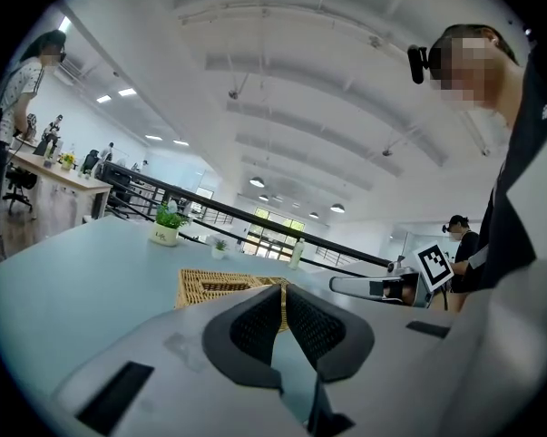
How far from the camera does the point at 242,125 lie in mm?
3809

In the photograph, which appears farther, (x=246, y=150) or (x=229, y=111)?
(x=246, y=150)

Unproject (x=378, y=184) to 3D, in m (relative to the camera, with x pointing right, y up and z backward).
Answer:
(3.682, 1.207, -4.002)

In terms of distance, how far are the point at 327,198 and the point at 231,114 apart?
5227mm

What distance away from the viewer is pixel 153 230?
46.2 cm

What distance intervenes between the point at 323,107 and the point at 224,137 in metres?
3.132

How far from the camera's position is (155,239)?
1.510 ft

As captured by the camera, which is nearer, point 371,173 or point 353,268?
point 353,268

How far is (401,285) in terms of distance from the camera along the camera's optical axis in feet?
0.410

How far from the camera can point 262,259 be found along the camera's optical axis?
2.848 ft

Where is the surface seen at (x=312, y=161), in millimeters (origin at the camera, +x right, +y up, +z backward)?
(1351, 1992, -4478)

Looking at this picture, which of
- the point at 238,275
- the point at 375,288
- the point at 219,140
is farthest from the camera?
the point at 219,140

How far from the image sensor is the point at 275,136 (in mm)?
3912

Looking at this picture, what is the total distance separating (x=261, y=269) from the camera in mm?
684

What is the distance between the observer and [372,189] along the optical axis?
4412 mm

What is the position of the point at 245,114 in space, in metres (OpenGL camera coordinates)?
(-0.831, 2.968, -3.349)

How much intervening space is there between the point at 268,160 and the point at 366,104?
4.015 meters

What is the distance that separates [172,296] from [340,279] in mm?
355

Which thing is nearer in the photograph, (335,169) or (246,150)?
(335,169)

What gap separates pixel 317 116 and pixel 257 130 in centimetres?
195.4

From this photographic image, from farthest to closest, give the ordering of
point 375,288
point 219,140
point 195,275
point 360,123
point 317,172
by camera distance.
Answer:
point 317,172 > point 219,140 > point 360,123 > point 195,275 > point 375,288

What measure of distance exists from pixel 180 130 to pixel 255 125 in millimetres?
2162

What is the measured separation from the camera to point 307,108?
2626 millimetres
